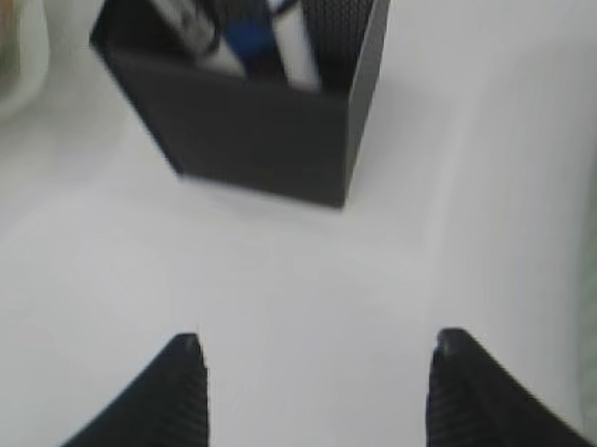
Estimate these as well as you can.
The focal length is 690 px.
Prompt: Current distance from fingertips to the pen holder at pixel [257, 133] in inches?
Response: 4.2 inches

